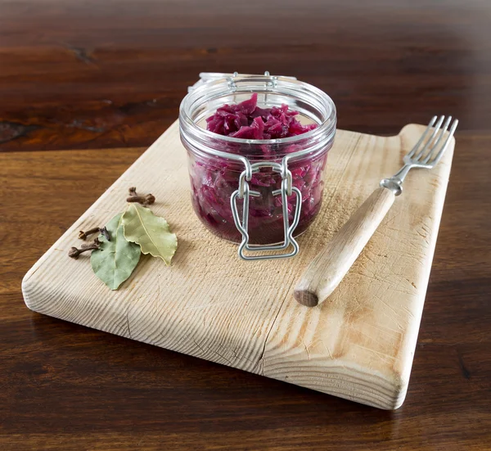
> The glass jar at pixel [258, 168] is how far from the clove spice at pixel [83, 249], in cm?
about 12.1 cm
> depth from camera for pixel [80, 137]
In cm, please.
about 75.5 cm
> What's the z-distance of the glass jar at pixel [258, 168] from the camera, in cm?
about 53.6 cm
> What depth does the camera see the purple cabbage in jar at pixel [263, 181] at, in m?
about 0.546 m
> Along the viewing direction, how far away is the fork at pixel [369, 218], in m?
about 0.575 m
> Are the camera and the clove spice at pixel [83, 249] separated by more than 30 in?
no
